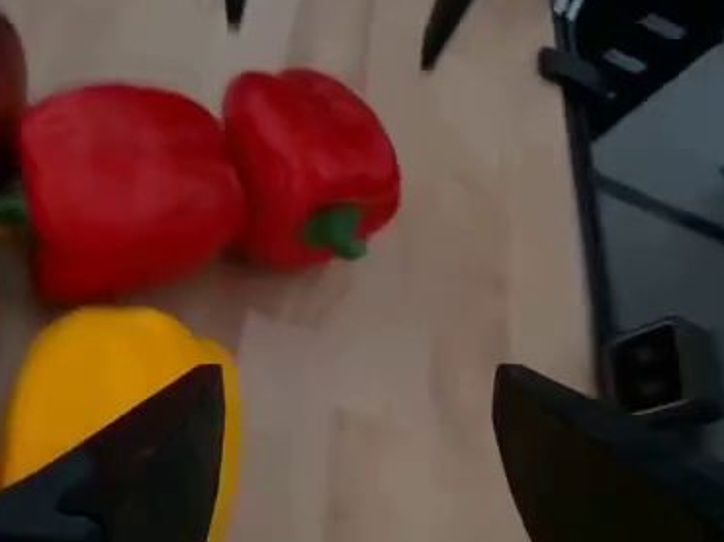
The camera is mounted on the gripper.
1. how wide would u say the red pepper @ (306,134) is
About 2.4 inches.
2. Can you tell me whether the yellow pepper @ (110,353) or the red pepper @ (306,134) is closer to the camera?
The yellow pepper.
